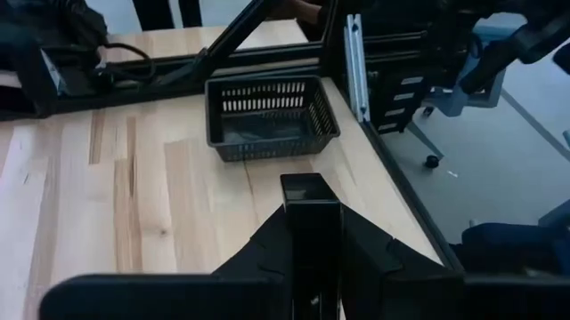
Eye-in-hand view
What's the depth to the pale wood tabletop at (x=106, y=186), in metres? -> 0.324 metres.
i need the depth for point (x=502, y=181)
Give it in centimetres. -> 143.5 centimetres.
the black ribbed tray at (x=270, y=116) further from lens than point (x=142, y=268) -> Yes.
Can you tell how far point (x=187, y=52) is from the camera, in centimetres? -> 46.7 centimetres.
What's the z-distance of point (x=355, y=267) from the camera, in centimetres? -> 7.3 centimetres.
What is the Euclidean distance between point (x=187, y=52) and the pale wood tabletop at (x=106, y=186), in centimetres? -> 25.4 centimetres.
